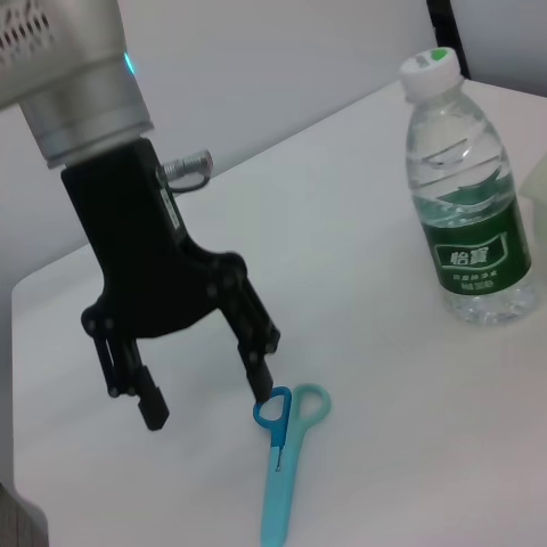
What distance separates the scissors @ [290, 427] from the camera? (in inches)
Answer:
17.5 in.
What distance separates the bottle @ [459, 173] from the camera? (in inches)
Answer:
15.9 in.
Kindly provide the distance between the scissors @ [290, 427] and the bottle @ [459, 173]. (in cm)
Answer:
18.9 cm.
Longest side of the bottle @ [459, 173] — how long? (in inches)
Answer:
7.1 in.
